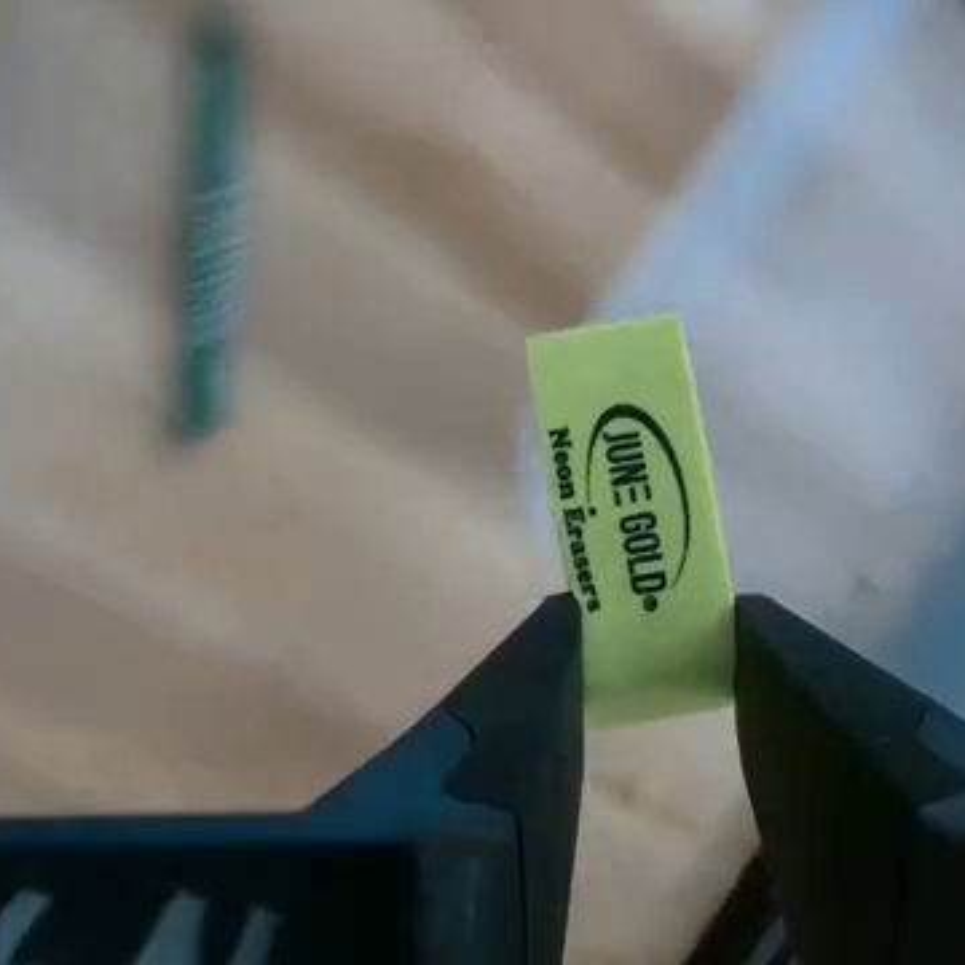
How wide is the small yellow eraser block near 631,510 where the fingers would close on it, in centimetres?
About 1.9 centimetres.
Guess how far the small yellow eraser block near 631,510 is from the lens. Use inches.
About 4.1 inches.
